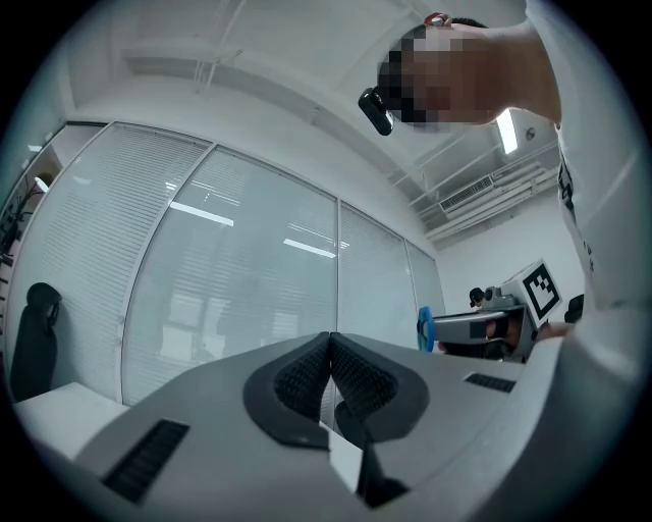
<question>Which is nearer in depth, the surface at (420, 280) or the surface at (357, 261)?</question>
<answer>the surface at (357, 261)</answer>
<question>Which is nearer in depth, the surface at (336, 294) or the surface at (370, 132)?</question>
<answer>the surface at (336, 294)</answer>
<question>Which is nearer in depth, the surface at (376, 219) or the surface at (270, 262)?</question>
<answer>the surface at (270, 262)</answer>
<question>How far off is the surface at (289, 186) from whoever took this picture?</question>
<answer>103.0cm</answer>
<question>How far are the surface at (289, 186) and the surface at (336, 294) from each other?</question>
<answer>82.1cm</answer>
